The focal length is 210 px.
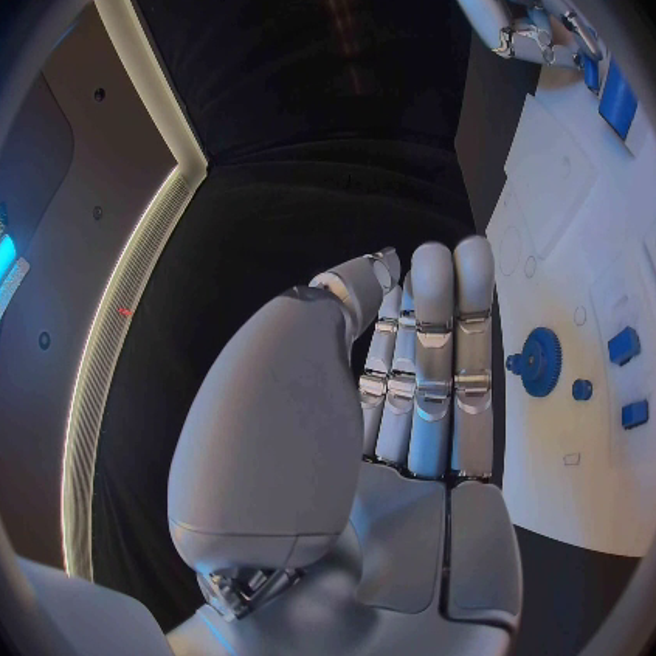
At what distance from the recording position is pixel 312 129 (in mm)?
1099

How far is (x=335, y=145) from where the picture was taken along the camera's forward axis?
1014mm

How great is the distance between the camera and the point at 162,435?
26.69 inches

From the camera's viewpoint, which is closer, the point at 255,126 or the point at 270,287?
the point at 270,287

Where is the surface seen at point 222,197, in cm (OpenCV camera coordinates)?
(-67.1, -66.7, 115.1)

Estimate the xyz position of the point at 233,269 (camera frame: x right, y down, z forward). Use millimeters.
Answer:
(-412, -207, 851)

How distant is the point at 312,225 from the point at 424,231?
426 millimetres

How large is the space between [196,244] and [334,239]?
846 millimetres

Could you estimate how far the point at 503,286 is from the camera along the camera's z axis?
0.826 feet

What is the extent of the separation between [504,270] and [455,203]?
1.948 ft

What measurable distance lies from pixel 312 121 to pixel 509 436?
1.47 meters

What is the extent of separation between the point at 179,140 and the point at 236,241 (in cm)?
123.8

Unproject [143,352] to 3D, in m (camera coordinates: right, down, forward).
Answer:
(-0.993, 0.097, 0.871)

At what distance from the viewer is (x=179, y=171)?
4.135 feet

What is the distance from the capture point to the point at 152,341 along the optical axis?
0.88 meters

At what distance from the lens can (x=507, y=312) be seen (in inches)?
9.25

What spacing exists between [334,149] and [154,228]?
130.8 cm

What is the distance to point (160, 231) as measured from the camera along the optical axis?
1192mm

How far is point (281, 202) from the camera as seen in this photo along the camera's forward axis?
925 millimetres

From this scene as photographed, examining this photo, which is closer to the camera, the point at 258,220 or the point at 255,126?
the point at 258,220

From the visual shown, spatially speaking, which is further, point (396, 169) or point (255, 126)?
point (255, 126)
